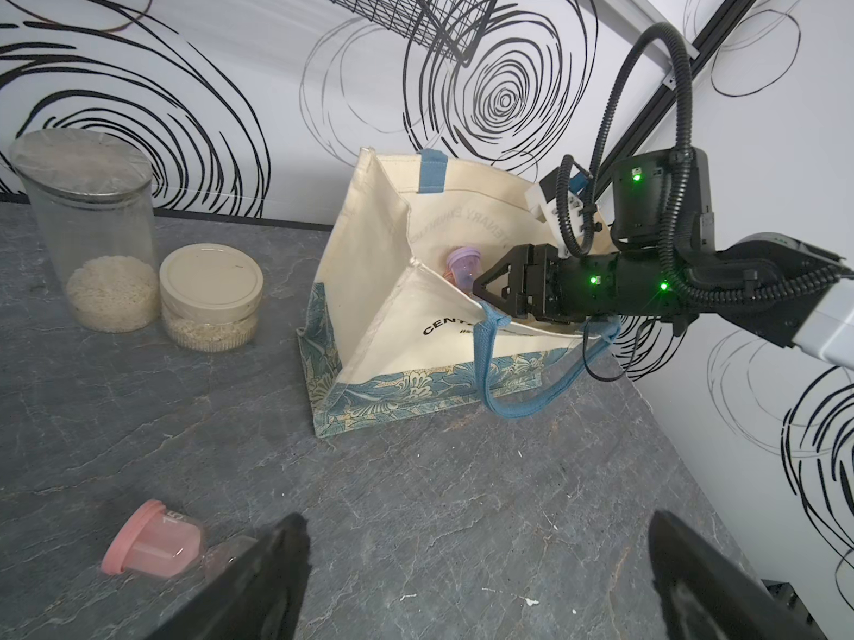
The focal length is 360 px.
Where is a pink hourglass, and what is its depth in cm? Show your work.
Location: (150, 543)
Edge pixels: (120, 529), (185, 569)
Apparent size = sqrt((185 - 120)**2 + (569 - 529)**2) = 76 px
Actual size ~ 4.9 cm
Depth = focal length * actual size / apparent size = 360 * 4.9 / 76 = 23.2 cm
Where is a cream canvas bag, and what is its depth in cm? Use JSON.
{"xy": [389, 326], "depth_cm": 28.8}
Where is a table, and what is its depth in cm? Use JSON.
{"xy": [468, 467], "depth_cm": 43.4}
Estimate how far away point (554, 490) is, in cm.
47.4
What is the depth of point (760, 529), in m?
0.61
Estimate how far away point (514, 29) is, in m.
0.50
